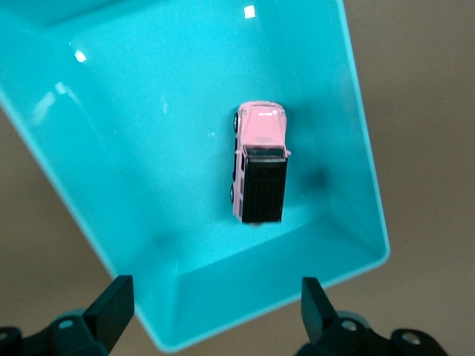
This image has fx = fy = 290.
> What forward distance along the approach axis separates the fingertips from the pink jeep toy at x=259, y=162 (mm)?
approx. 115 millimetres
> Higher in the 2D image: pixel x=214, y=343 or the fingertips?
the fingertips
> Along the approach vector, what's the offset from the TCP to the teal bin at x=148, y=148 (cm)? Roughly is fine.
approx. 15 centimetres
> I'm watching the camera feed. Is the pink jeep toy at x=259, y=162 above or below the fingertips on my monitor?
above
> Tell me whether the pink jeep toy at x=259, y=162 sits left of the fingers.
no
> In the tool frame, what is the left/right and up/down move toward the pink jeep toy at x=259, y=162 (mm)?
right by 31 millimetres, up by 63 millimetres
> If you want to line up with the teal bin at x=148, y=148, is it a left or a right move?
left
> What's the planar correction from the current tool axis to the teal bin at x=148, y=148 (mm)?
left by 83 millimetres, up by 75 millimetres
